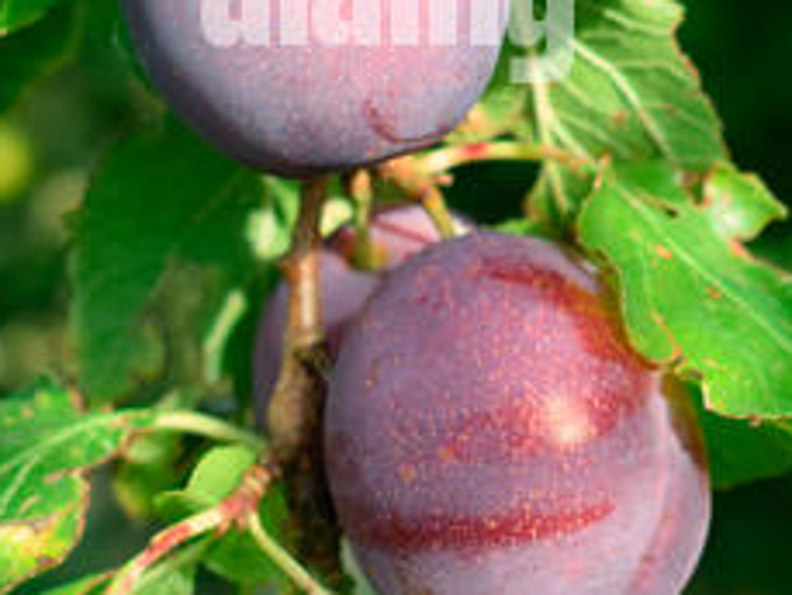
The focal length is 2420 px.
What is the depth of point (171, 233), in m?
0.352
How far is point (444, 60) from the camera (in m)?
0.272
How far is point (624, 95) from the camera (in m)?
0.331
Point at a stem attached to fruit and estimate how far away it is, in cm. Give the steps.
Location: (306, 396)
Endpoints: (302, 188), (312, 565)
Size in pixels = √((312 - 302)² + (565 - 188)²) = 377 px
Actual size ≈ 4.8 cm
Distance from the camera = focal length · actual size / size in pixels = 2420 · 4.8 / 377 = 30.8 cm
